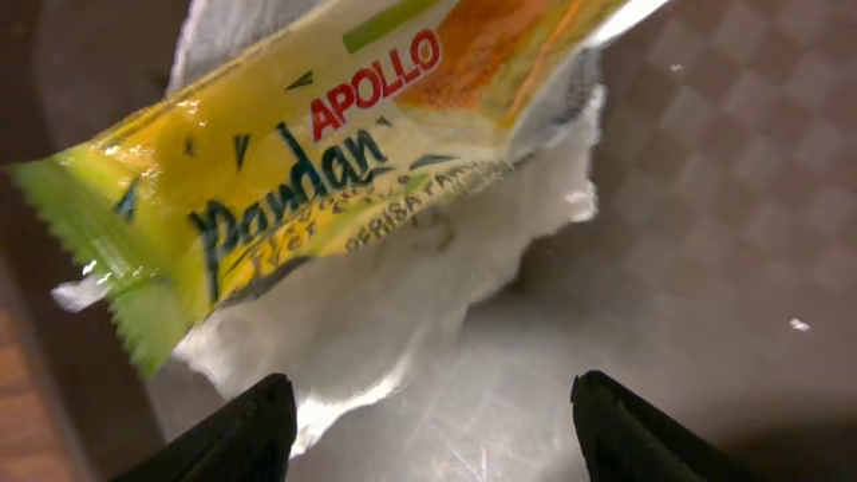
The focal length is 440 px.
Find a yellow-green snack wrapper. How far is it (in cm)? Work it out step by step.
Location: (350, 126)
Opposite edges: (285, 30), (395, 226)
Span in the image = sqrt((395 - 285)^2 + (226 - 30)^2) = 225 px
Actual span ≈ 4.4 cm
Distance from the camera = focal length * actual span / span in the image = 440 * 4.4 / 225 = 8.6 cm
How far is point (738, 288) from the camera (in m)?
0.122
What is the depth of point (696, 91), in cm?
11.5
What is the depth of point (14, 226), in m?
0.112
